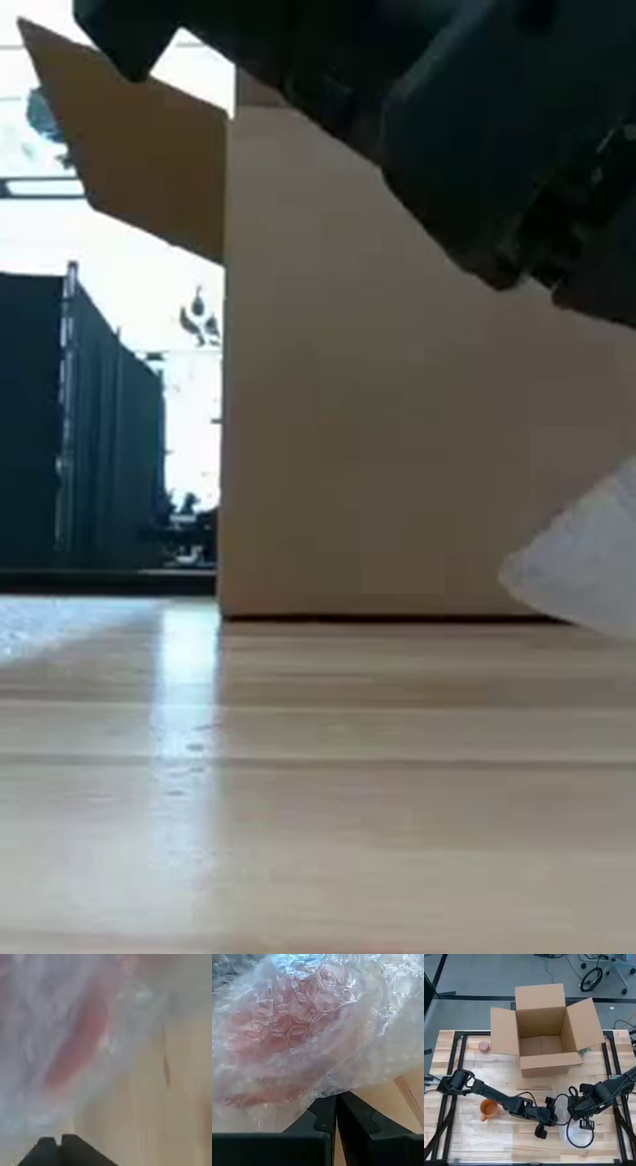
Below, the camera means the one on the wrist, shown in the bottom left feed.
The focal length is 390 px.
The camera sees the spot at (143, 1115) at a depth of 0.29 m.
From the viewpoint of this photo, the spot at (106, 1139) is 0.29 m away.
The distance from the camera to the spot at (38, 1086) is 0.28 m.
